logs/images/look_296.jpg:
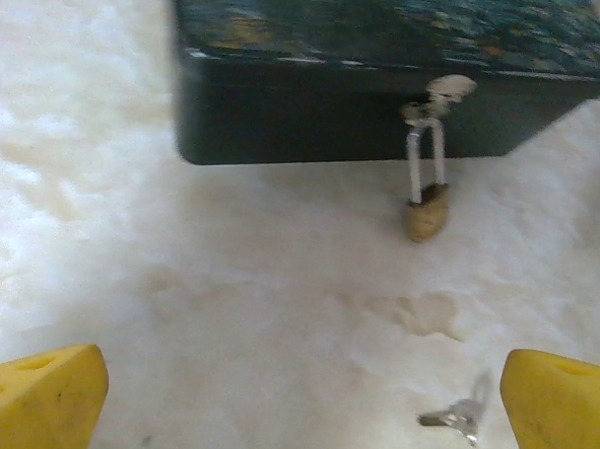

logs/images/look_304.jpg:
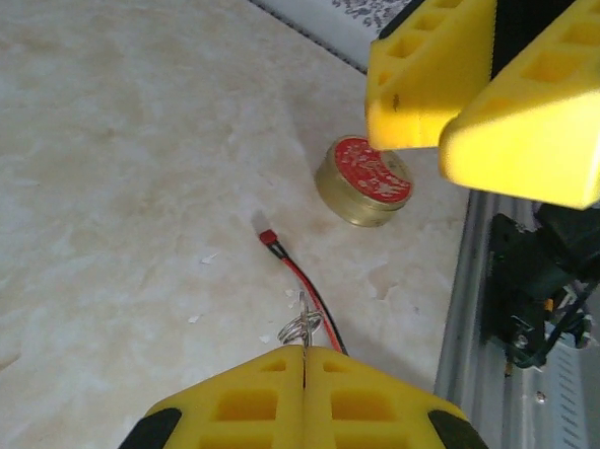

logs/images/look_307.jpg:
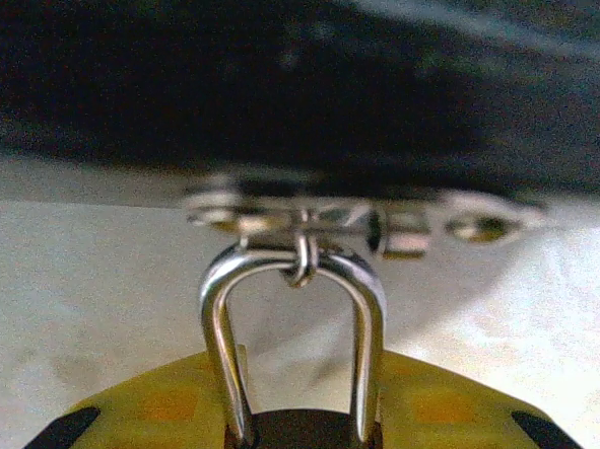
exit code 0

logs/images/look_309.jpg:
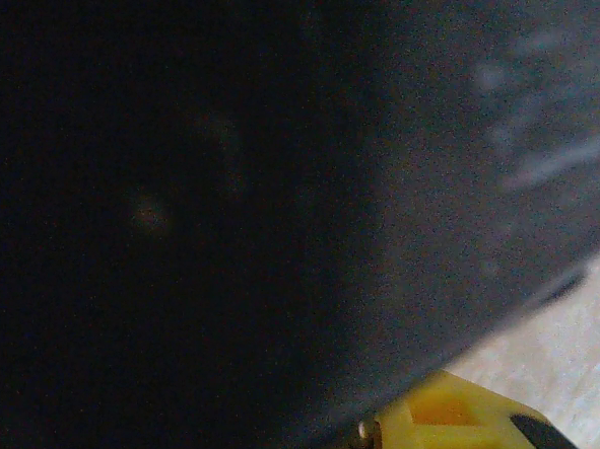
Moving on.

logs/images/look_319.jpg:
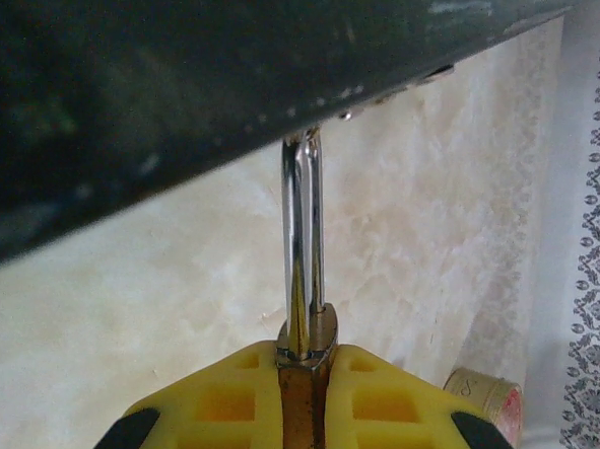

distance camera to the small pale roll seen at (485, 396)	281 mm
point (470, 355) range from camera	338 mm
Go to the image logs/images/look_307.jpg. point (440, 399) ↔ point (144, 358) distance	66 mm
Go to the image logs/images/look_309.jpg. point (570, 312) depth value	204 mm
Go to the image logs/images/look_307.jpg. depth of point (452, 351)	117 mm
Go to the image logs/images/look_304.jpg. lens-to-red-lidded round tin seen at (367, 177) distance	403 mm
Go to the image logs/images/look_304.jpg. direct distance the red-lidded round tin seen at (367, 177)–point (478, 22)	280 mm
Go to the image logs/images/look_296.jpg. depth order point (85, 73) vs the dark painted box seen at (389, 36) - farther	point (85, 73)
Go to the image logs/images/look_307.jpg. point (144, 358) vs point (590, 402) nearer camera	point (144, 358)
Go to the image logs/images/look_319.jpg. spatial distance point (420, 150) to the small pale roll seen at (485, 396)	182 mm
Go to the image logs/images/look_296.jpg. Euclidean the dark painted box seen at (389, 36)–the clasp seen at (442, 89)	35 mm
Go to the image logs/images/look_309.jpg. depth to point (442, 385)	72 mm
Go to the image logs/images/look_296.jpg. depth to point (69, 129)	203 mm
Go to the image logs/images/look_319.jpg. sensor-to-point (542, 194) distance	509 mm
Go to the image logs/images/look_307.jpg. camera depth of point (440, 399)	71 mm
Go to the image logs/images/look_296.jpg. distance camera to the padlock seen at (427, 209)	224 mm
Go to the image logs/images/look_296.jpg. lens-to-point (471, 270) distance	247 mm
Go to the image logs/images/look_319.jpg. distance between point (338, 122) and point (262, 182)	53 mm
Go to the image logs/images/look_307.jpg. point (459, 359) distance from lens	118 mm
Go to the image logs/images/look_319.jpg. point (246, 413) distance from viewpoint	68 mm
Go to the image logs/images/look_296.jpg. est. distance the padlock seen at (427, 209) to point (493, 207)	77 mm
